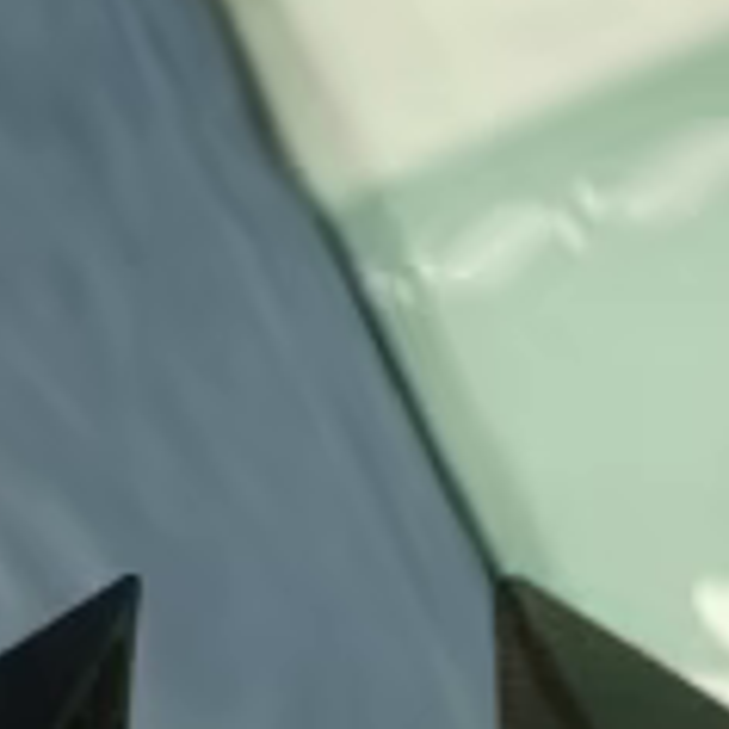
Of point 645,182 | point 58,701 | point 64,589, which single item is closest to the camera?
point 58,701

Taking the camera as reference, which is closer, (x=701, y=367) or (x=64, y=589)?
(x=701, y=367)

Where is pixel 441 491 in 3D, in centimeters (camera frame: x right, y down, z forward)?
(1.5, 2.5, 28.2)

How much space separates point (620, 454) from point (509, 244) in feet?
0.14

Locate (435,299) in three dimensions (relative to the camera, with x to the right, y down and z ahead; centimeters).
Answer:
(1.3, -1.2, 26.7)

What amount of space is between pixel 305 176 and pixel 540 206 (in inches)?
1.96

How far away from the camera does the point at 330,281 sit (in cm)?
27.9

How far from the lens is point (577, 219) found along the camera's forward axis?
0.24m

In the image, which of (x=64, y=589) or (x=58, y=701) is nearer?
(x=58, y=701)

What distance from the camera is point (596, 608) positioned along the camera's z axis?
0.27 m

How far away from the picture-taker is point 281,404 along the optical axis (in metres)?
0.30

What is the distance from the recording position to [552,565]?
0.27 m

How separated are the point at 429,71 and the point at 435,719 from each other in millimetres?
140

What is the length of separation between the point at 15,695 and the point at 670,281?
0.14m

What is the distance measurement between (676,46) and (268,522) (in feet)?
0.46

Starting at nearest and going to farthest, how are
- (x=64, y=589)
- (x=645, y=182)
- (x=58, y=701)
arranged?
(x=58, y=701)
(x=645, y=182)
(x=64, y=589)

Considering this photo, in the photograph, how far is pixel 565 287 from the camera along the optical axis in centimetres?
25.2

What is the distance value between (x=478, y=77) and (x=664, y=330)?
0.178ft

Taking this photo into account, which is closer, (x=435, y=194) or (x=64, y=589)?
(x=435, y=194)

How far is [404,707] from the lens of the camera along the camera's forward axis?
0.31 m

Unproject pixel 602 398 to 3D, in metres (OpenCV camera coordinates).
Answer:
(0.042, 0.006, 0.255)

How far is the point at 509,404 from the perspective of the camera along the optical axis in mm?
267

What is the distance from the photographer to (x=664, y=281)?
0.24 m
